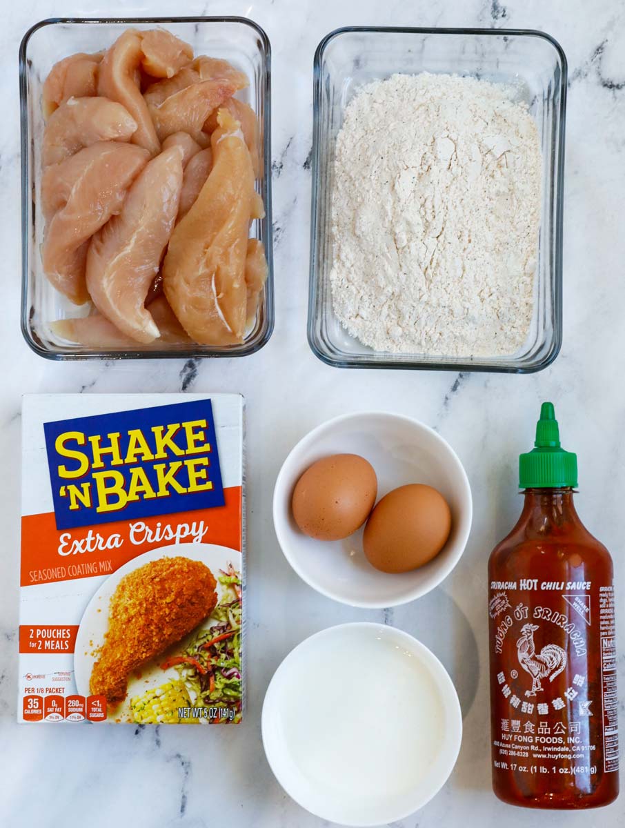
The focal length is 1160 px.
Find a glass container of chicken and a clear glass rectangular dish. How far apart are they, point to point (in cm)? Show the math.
Glass container of chicken: at (146, 189), depth ≈ 64.0 cm
Clear glass rectangular dish: at (459, 58), depth ≈ 68.6 cm
Difference in the image plane ≈ 19.7 cm
Depth difference = 68.6 - 64.0 = 4.6 cm
Distance = sqrt(difference in the image plane^2 + depth difference^2) = sqrt(19.7^2 + 4.6^2) = 20.2 cm
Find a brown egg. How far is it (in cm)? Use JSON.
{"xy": [406, 528], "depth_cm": 61.8}
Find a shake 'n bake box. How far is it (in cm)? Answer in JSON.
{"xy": [132, 558], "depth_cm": 65.7}
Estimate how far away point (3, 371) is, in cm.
69.8
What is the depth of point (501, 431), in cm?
68.8
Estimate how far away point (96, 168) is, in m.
0.639
